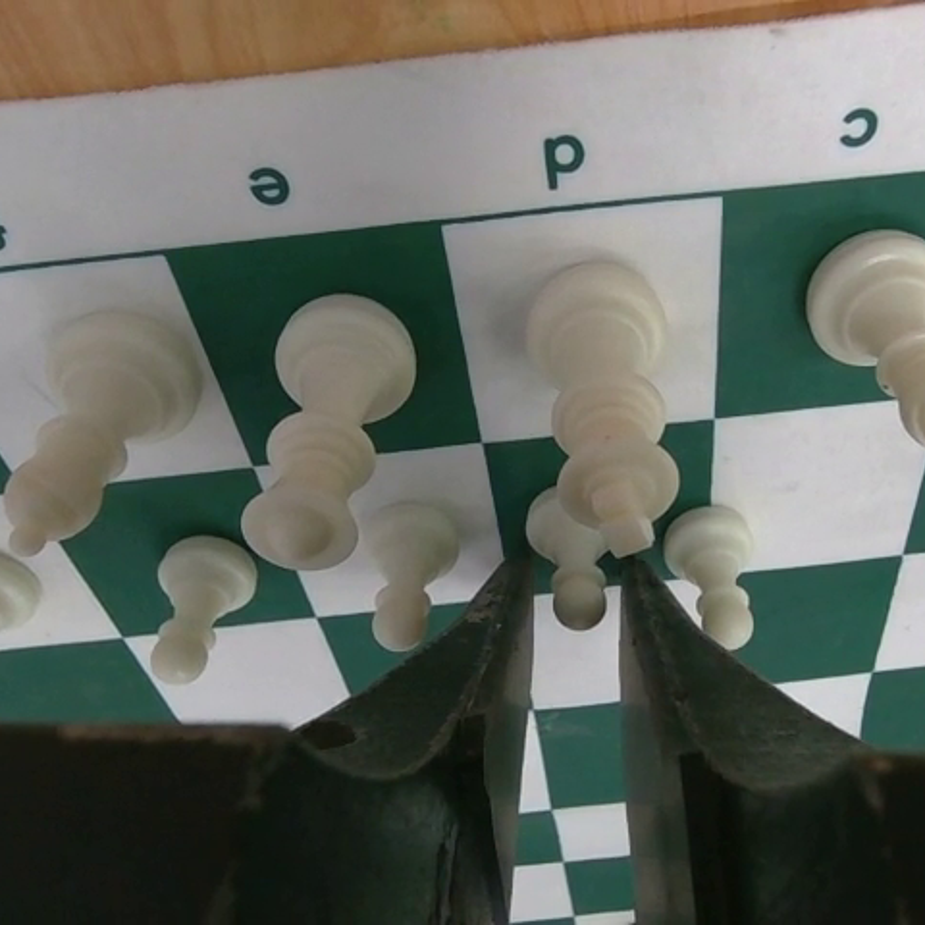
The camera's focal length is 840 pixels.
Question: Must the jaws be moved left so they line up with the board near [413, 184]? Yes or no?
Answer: Yes

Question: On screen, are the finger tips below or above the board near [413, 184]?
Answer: Below

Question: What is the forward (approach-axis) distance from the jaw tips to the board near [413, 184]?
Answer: 14mm

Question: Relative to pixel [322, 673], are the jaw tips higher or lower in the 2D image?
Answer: Higher

